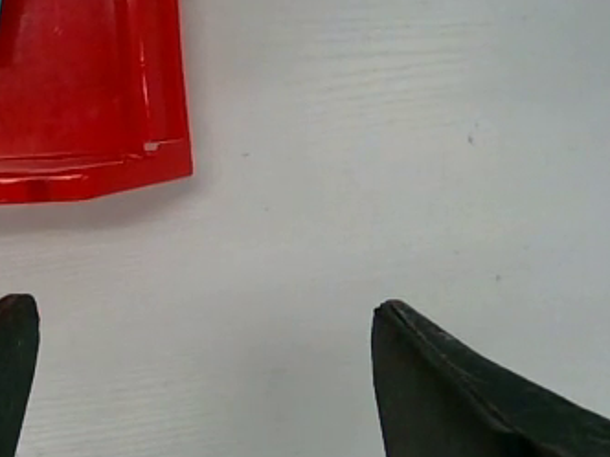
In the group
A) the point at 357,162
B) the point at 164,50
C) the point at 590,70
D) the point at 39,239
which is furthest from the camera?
the point at 590,70

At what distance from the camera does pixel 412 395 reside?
12.0cm

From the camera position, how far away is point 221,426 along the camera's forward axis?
33.2cm

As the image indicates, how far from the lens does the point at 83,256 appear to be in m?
0.306

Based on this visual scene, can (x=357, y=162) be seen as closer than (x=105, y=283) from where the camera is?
No

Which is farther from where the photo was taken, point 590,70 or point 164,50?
point 590,70

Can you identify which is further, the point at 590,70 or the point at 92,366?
the point at 590,70

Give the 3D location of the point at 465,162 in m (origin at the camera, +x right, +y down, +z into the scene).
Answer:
(0.074, -0.031, 0.344)

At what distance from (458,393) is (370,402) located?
25.9 centimetres

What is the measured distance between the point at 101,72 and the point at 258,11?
72mm

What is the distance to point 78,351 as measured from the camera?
0.311 metres

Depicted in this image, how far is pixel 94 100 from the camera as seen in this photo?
294 mm

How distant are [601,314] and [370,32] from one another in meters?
0.182

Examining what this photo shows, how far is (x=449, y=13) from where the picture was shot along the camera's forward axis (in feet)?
1.090

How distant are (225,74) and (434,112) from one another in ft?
0.321

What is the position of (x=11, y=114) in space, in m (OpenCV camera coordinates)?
(-0.121, -0.047, 0.287)

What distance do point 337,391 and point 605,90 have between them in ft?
0.628

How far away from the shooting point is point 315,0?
12.45 inches

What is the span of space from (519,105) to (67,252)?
21.8 cm

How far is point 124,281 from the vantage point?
0.312 metres

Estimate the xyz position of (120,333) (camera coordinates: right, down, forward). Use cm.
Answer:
(-8.3, 4.7, 31.5)

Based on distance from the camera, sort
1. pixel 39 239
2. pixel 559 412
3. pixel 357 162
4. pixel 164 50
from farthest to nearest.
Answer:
pixel 357 162, pixel 39 239, pixel 164 50, pixel 559 412

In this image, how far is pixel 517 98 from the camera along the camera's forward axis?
1.134 ft
